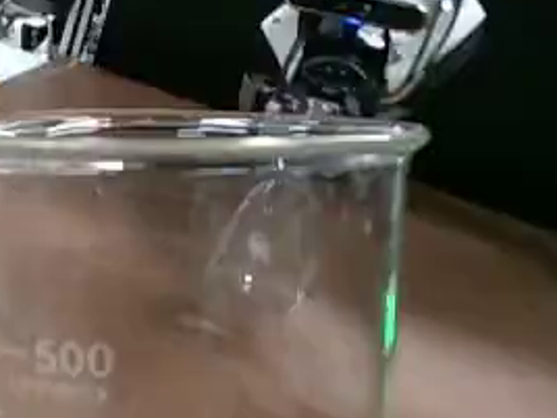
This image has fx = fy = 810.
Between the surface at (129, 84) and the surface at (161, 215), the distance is 145.7cm.
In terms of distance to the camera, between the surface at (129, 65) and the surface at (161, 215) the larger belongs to the surface at (129, 65).
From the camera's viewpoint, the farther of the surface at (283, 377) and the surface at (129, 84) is the surface at (129, 84).
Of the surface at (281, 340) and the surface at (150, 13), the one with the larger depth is the surface at (150, 13).
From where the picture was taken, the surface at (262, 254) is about 12.1cm away.
